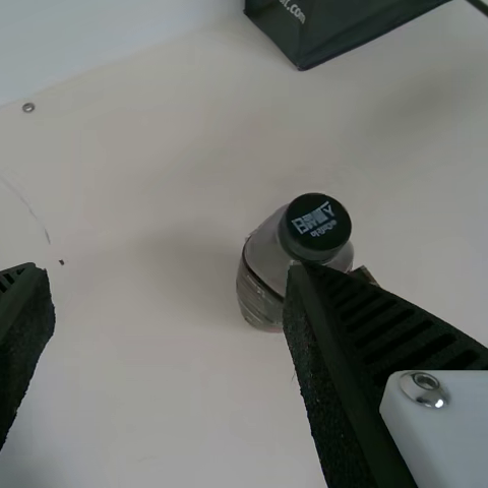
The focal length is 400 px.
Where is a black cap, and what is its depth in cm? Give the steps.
Pixel: (315, 223)
Edges: (288, 253), (339, 203)
Span in pixels = sqrt((339 - 288)**2 + (253 - 203)**2) = 71 px
Actual span ~ 4.2 cm
Distance from the camera = focal length * actual span / span in pixels = 400 * 4.2 / 71 = 23.7 cm
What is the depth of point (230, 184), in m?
0.429
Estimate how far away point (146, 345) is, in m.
0.360
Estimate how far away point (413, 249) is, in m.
0.398
